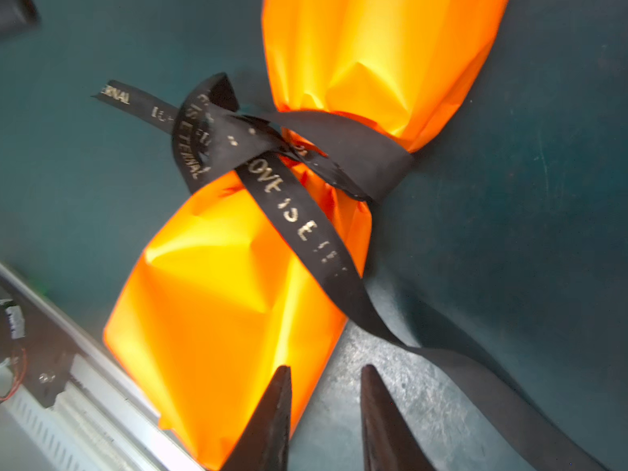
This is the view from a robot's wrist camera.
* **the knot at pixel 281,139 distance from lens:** 14.4cm
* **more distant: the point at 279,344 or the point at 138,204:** the point at 138,204
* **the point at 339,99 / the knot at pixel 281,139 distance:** 3.6cm
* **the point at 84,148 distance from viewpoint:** 30.7cm
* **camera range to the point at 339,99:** 13.2cm
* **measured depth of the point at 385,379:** 18.7cm
